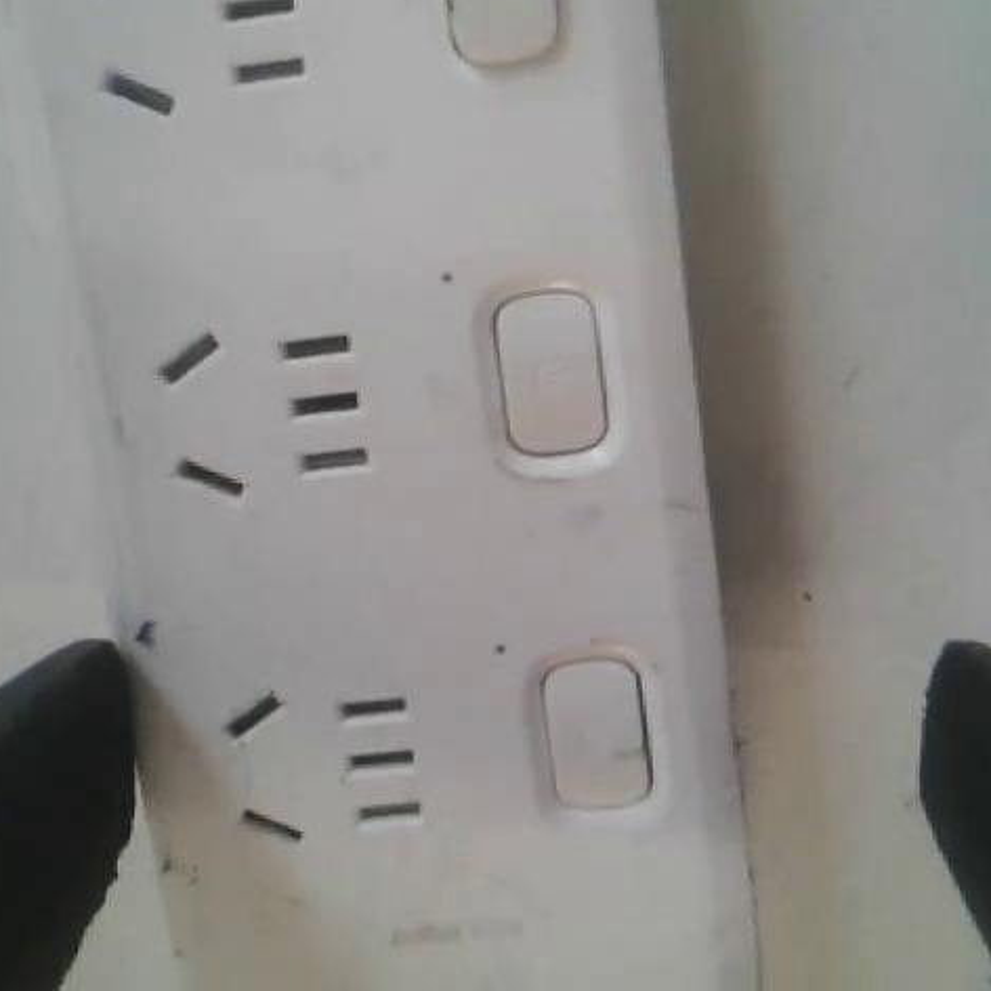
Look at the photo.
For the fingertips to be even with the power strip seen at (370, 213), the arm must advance 0.2 inches.
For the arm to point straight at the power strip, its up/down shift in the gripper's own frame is 2.2 inches up.
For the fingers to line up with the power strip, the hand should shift 0.7 inches to the left.
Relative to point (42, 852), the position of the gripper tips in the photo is higher.
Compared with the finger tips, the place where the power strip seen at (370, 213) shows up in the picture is higher.
